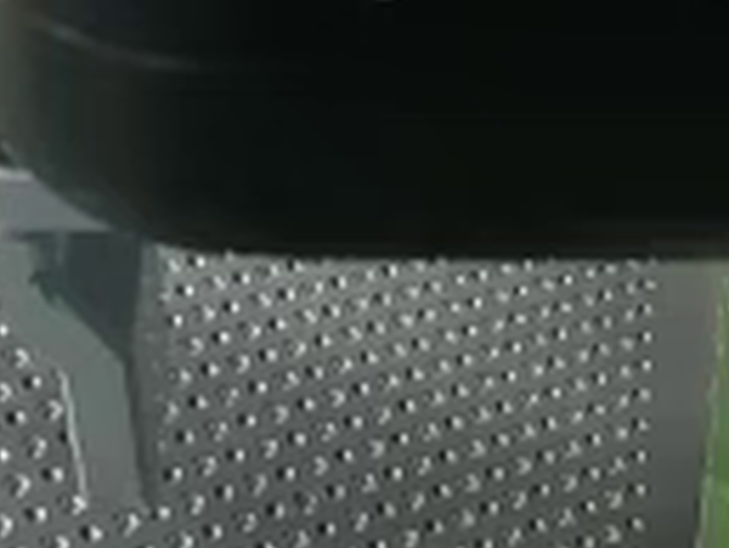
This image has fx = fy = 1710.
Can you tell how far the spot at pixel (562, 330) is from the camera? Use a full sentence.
The camera's distance to the spot at pixel (562, 330) comes out to 762 millimeters.
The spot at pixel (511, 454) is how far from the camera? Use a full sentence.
From the lens, the spot at pixel (511, 454) is about 690 millimeters away.
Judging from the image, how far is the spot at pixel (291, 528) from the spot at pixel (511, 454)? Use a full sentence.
The actual distance between the spot at pixel (291, 528) and the spot at pixel (511, 454) is close to 111 millimeters.
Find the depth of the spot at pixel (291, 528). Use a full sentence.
The range from the camera to the spot at pixel (291, 528) is 622 millimeters.
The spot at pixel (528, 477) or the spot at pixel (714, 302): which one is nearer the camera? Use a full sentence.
Weighing the spot at pixel (528, 477) against the spot at pixel (714, 302) for camera distance, the nearer is the spot at pixel (528, 477).
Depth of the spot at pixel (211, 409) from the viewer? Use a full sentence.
The estimated depth of the spot at pixel (211, 409) from the camera is 655 millimeters.
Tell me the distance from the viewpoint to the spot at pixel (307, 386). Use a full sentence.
In camera coordinates, the spot at pixel (307, 386) has a depth of 681 millimeters.
